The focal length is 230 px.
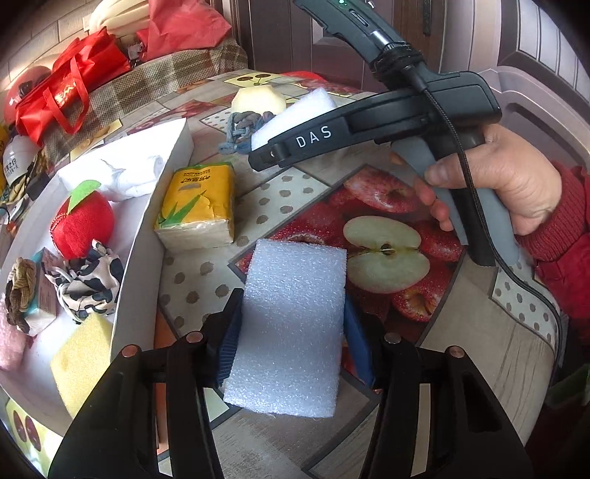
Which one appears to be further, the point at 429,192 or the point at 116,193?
the point at 116,193

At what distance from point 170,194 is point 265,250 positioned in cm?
8.4

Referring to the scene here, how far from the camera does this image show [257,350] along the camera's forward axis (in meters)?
0.094

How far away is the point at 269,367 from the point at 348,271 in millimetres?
75

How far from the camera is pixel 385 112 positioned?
0.079 m

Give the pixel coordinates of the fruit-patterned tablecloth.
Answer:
(478, 334)

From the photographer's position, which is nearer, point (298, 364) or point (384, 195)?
point (298, 364)

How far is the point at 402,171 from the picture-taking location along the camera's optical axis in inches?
7.89

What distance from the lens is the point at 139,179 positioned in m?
0.163

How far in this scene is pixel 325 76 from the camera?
657mm

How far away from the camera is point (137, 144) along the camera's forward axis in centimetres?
21.6

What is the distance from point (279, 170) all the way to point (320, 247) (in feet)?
0.363

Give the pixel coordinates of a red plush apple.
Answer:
[82, 221]

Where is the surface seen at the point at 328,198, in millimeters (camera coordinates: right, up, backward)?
(29, 35, -178)

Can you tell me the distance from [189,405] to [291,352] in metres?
0.056

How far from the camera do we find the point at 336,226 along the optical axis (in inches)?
6.26

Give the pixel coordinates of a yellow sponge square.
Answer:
(78, 361)

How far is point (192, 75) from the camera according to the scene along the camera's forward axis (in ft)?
1.696

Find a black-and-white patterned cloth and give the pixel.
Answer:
(88,287)

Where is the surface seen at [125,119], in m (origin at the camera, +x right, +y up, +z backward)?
(-0.401, 0.293, -0.379)

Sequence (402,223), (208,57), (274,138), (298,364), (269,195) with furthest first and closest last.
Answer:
(208,57) > (269,195) > (402,223) > (274,138) > (298,364)
